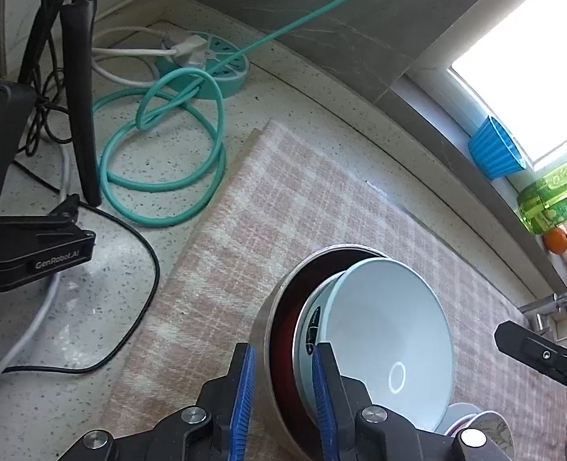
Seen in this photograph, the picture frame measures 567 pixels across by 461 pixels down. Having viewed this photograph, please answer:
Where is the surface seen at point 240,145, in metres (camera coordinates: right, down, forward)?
(-0.046, -0.093, 0.347)

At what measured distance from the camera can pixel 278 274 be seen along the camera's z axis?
0.833 feet

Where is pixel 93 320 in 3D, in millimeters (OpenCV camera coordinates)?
(-136, 61, 199)

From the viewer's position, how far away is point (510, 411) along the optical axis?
0.34 metres

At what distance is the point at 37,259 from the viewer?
0.454 ft

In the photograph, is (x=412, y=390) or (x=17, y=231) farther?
(x=412, y=390)

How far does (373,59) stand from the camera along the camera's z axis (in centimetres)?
40.1

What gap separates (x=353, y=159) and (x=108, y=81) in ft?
1.08

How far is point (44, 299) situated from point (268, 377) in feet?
0.56

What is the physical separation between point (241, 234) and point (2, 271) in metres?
0.17

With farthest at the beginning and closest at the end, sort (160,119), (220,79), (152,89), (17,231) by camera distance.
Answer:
(220,79) > (160,119) > (152,89) > (17,231)

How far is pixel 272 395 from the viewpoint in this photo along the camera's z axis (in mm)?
138

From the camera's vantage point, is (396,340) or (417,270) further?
(417,270)

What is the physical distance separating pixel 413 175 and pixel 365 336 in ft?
1.32

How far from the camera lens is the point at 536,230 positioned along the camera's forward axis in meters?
0.52

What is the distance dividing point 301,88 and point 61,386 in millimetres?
460

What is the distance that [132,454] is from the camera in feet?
0.20

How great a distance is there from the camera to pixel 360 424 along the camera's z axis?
7.1 centimetres

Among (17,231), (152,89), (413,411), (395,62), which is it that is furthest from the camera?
(395,62)

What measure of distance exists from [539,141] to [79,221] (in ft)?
2.54

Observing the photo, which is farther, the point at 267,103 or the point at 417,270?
the point at 267,103

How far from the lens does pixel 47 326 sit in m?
0.18

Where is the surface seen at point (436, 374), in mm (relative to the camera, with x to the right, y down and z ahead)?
(98, 89, 177)
